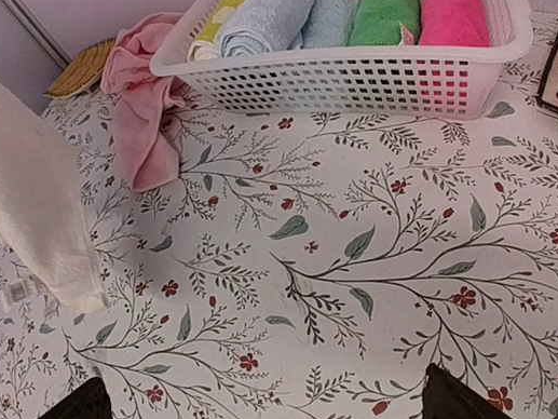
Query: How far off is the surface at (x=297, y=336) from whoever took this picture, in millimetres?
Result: 257 millimetres
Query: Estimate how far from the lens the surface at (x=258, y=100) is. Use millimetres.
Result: 359 millimetres
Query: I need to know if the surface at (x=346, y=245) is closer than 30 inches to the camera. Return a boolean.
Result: True
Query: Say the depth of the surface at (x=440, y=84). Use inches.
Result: 10 inches
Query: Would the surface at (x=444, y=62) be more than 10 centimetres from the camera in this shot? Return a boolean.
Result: True
